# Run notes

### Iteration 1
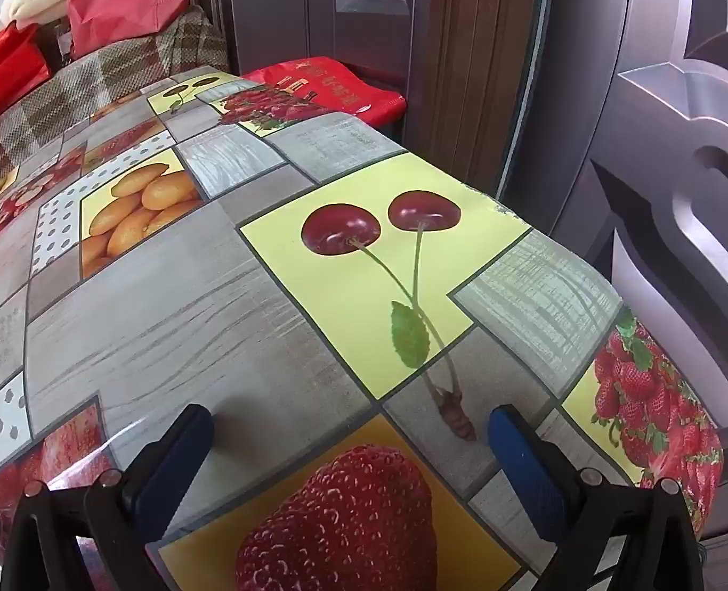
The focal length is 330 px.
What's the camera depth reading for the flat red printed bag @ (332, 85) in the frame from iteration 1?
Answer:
21.2 inches.
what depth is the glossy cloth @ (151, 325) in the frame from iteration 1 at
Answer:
5.1 inches.

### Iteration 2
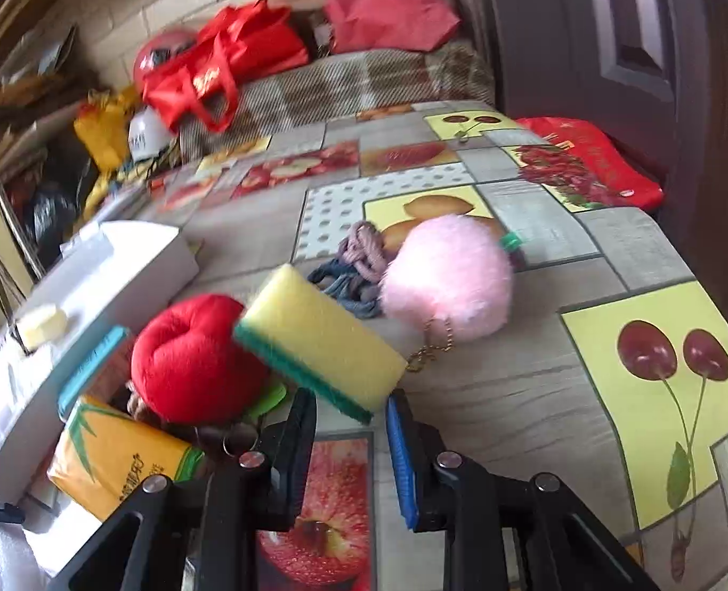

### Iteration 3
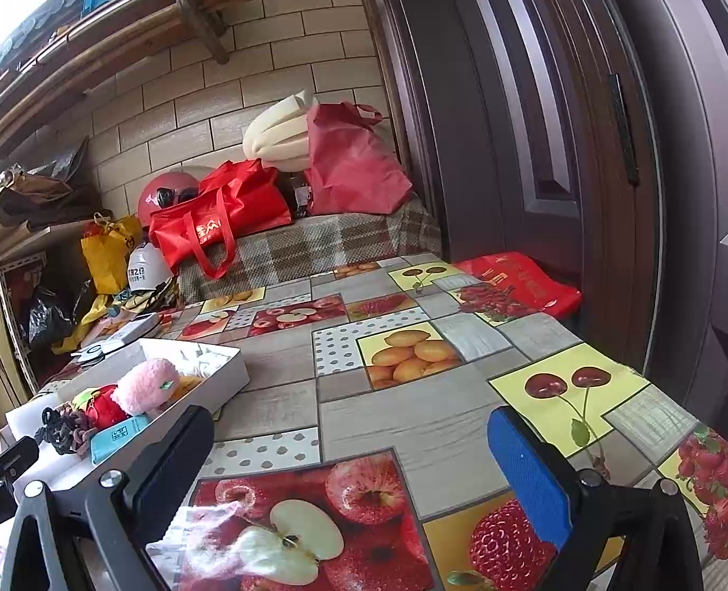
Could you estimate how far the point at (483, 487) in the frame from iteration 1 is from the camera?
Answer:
3.6 inches.
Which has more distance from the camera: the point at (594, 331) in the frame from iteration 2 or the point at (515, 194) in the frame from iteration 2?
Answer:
The point at (515, 194) in the frame from iteration 2.
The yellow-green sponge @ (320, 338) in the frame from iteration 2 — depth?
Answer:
4.2 inches.
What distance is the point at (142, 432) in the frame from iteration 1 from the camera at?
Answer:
3.9 inches.
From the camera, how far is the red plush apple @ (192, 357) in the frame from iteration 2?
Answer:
4.7 inches.
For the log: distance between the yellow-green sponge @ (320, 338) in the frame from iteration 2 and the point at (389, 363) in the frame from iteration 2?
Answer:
1.1 inches.
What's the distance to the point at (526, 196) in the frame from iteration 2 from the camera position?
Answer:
9.3 inches.
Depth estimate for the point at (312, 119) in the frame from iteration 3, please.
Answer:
30.1 inches.
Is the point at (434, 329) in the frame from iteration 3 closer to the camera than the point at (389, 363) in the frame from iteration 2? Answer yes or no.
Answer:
No.
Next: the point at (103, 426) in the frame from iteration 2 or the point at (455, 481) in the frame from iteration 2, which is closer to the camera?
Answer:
The point at (455, 481) in the frame from iteration 2.
